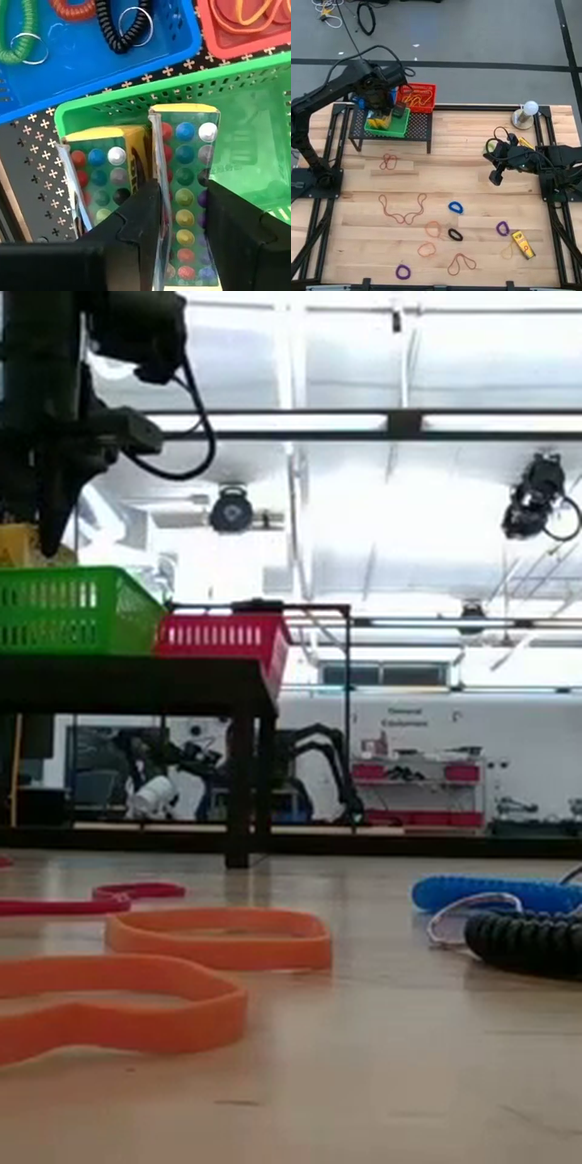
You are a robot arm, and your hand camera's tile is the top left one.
The arm brings its fingertips to the blue basket at (19,73) by translating the gripper 0.116 meters left, 0.041 meters up and 0.109 meters forward.
